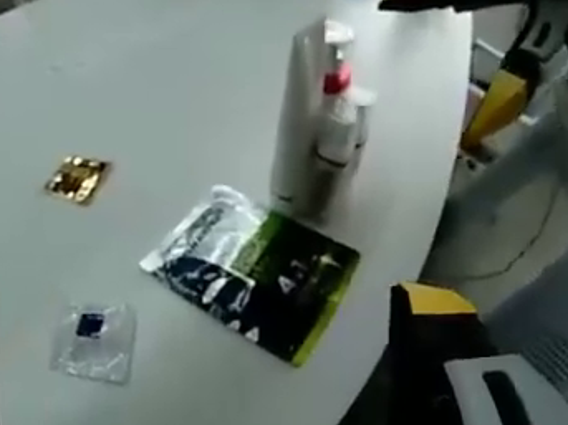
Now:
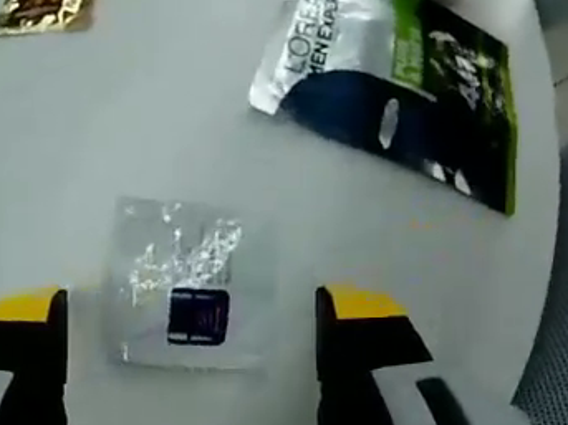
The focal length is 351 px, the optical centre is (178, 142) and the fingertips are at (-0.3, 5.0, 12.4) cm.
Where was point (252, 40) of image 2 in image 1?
[161, 231]
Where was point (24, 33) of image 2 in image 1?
[57, 197]
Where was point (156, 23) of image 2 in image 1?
[120, 213]
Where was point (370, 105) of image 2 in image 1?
[207, 280]
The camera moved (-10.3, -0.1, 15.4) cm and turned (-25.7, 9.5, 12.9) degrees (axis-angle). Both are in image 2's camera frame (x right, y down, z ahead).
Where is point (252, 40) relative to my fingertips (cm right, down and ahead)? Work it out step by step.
Match in image 1: (161, 231)
Lens distortion: small
Corrected for the turn = (161, 231) rotated by (25.7, -9.5, -12.9) degrees = (104, 80)
Shift in x = 104 - 252 = -148 px
Pixels from centre = 104 - 178 = -74 px
Depth = (focal length * move right - pixels from centre * move ahead) / shift = (351 * (-10.3) - (-74) * 15.4) / (-148) = (-3615.3 - (-1139.6)) / (-148) = -2475.7 / (-148) = 16.7 cm
Right of the camera ≈ 3.7 cm
Down from the camera ≈ -5.1 cm
Offset = (right, down, depth) - fingertips = (3.7, -5.1, 16.7) - (-0.3, 5.0, 12.4) = (4.0, -10.1, 4.3) cm
Would the fingertips close on that exact spot? no
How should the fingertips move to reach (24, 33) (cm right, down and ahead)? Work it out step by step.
Match in image 1: (57, 197)
Lens distortion: too large to triangulate
Estimated depth ≈ 17.7 cm
Right of the camera ≈ -8.7 cm
Down from the camera ≈ -6.1 cm
Offset = (right, down, depth) - fingertips = (-8.7, -6.1, 17.7) - (-0.3, 5.0, 12.4) = (-8.4, -11.1, 5.3) cm
Would the fingertips close on that exact spot? no
